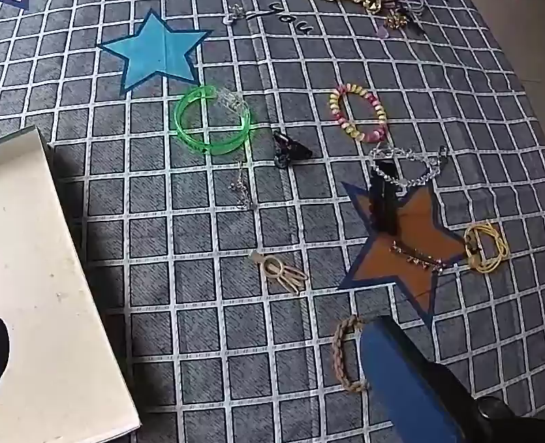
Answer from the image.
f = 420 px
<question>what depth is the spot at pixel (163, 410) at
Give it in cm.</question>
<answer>about 31.1 centimeters</answer>
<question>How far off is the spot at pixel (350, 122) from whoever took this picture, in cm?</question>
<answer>about 43.9 centimeters</answer>
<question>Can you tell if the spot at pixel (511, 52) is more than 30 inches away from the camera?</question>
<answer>yes</answer>
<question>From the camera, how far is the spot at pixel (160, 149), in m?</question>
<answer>about 0.394 meters</answer>
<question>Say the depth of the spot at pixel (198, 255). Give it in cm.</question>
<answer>about 36.3 centimeters</answer>
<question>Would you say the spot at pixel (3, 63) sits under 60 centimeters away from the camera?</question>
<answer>yes</answer>
